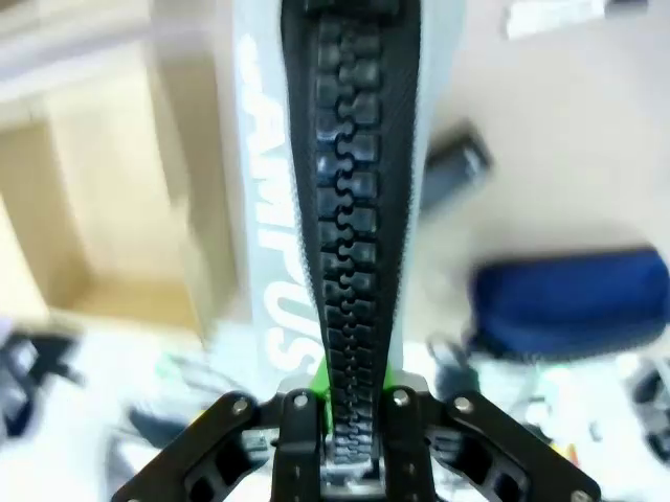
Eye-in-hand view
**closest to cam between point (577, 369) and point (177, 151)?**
point (177, 151)

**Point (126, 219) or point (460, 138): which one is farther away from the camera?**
point (126, 219)

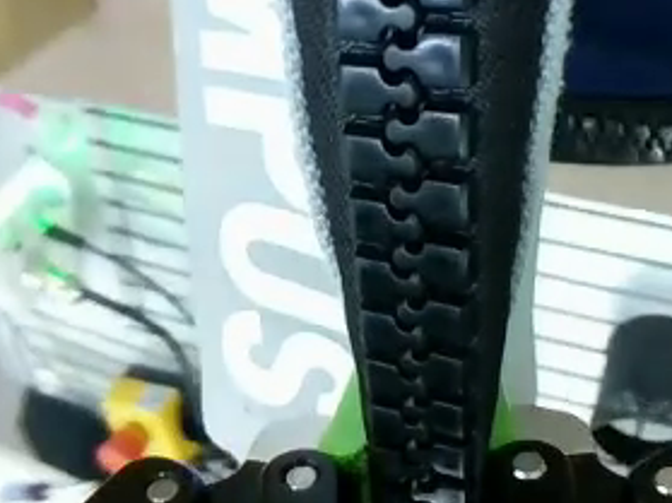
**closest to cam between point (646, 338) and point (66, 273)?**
point (646, 338)

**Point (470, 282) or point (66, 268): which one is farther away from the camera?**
point (66, 268)

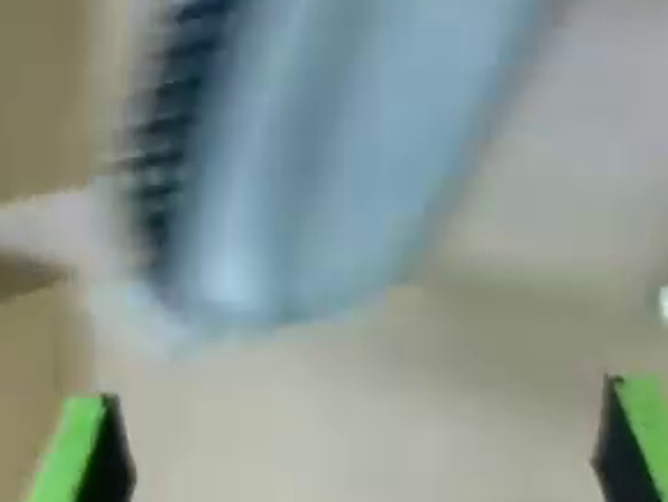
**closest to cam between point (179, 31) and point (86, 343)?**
point (179, 31)

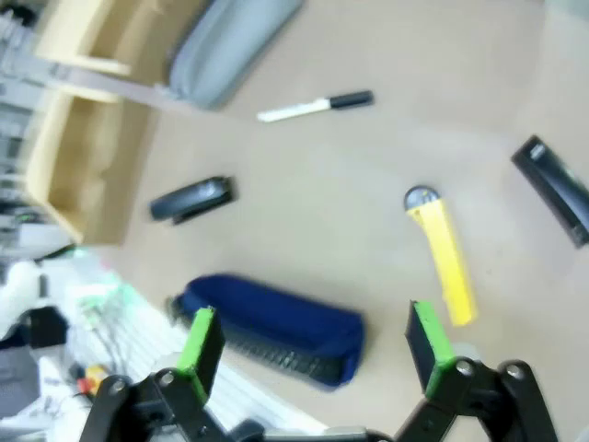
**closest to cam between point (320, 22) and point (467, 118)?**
point (467, 118)

